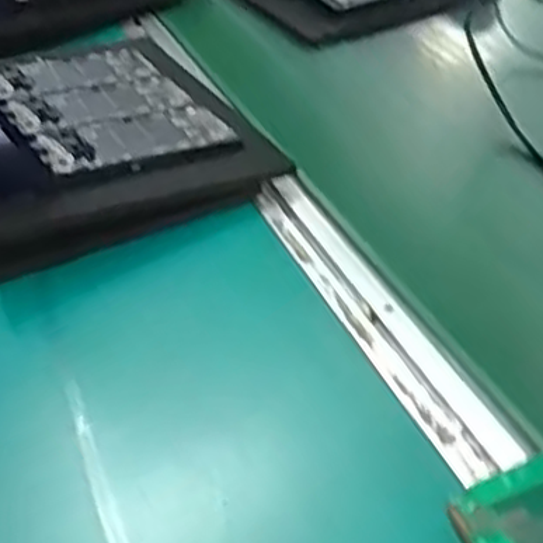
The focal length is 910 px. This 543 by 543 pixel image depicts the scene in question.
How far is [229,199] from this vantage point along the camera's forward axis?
71.6 cm

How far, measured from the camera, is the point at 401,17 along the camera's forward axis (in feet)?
3.54

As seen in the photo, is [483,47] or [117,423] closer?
[117,423]

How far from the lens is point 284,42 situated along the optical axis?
4.042 feet

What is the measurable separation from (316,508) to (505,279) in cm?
29.5

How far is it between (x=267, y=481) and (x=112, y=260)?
0.996 feet

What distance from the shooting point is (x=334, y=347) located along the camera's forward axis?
83.0cm

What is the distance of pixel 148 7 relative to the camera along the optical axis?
1.13 metres

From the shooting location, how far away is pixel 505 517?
439 millimetres

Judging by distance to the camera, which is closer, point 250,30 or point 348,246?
point 348,246

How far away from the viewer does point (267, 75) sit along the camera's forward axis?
1.23 metres

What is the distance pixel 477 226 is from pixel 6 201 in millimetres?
368

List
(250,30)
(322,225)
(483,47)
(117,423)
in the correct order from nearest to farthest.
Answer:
(322,225), (117,423), (483,47), (250,30)

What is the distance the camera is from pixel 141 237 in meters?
0.71

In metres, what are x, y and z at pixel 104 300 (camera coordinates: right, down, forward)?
(-0.135, 0.024, 0.744)

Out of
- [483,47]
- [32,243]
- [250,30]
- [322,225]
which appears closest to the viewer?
[32,243]

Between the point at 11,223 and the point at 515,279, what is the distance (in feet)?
1.34

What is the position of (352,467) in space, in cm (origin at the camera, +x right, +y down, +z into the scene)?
(7.8, 18.8, 85.9)

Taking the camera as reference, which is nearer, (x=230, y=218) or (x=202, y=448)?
(x=230, y=218)

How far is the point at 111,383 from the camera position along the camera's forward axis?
0.81m

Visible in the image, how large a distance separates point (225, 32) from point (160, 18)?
92mm

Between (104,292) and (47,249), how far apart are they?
0.08 metres

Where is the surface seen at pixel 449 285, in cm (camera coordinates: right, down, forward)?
(15.5, 1.2, 78.3)
